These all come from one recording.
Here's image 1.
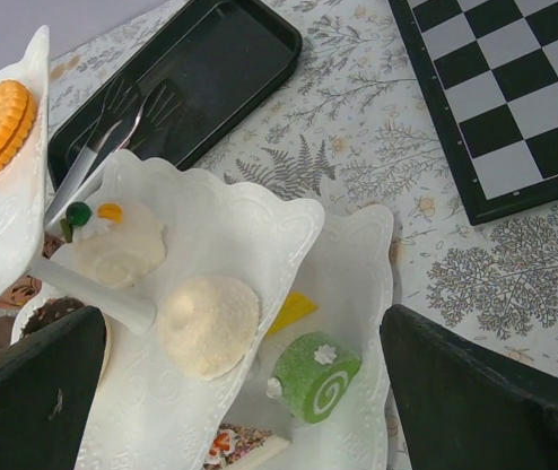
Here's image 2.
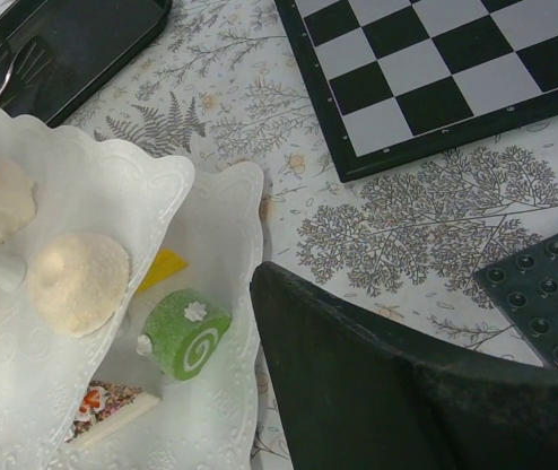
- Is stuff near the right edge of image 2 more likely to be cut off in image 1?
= yes
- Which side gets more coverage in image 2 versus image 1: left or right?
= right
